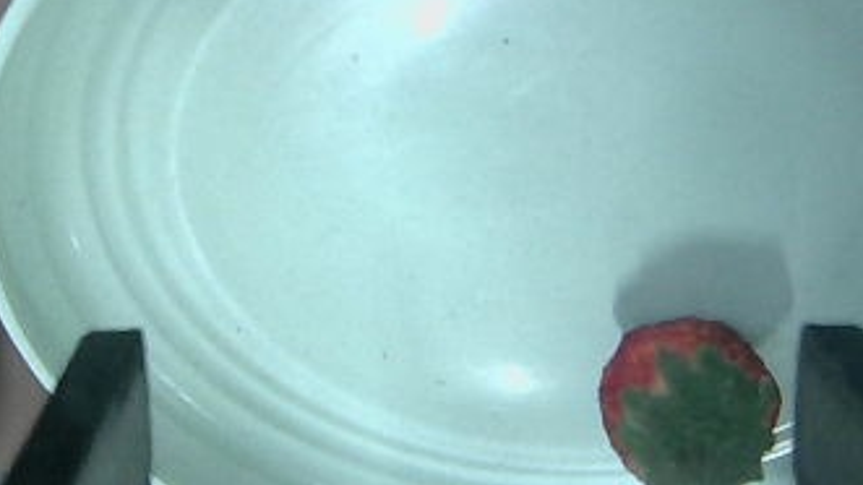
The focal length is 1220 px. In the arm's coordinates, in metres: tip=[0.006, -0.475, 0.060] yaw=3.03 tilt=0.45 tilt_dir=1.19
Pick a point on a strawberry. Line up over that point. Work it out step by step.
Strawberry: pixel (689, 397)
Going straight down, the gripper lands at: (498, 100)
Offset right in the picture ≈ 0.037 m
Offset up in the picture ≈ -0.048 m
Picture right, in the arm's axes = (cos(yaw), sin(yaw)) = (cos(3.03), sin(3.03)) = (-0.994, 0.111)
Picture up, in the arm's axes = (-sin(yaw), cos(yaw)) = (-0.111, -0.994)
Move = offset right * picture right + offset up * picture up = 0.037 * (-0.994, 0.111) + (-0.048) * (-0.111, -0.994) = (-0.031, 0.052) m
Goal = tip + move = (0.006, -0.475) + (-0.031, 0.052) = (-0.025, -0.423) m
Distance to move = sqrt((-0.031)^2 + 0.052^2) = 0.061 m
Already lined up (within 0.02 m)? 0.061 >= 0.02, so no
